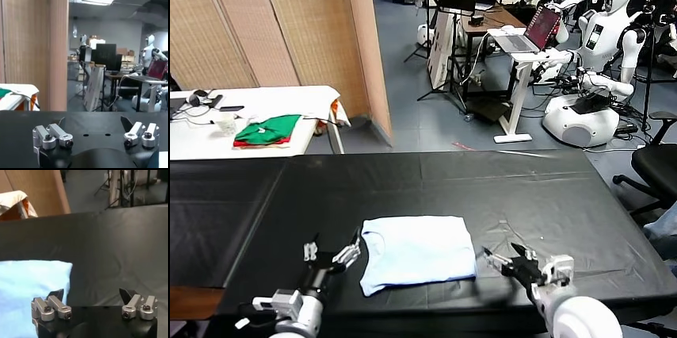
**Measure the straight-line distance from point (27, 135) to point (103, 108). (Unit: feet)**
7.2

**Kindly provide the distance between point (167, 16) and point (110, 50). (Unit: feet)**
16.1

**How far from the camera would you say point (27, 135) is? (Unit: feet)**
1.4

